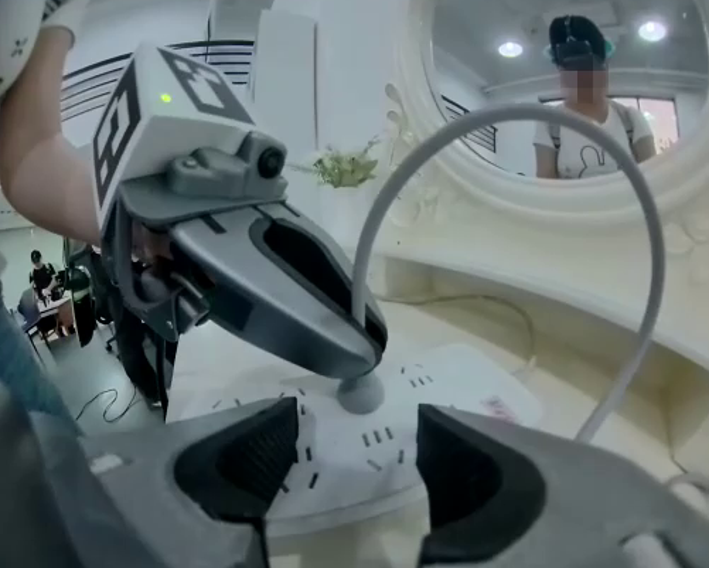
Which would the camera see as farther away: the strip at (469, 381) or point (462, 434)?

the strip at (469, 381)

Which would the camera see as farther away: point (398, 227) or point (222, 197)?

point (398, 227)

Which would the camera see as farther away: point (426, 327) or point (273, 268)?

point (426, 327)

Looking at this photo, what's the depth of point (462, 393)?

10.8 centimetres

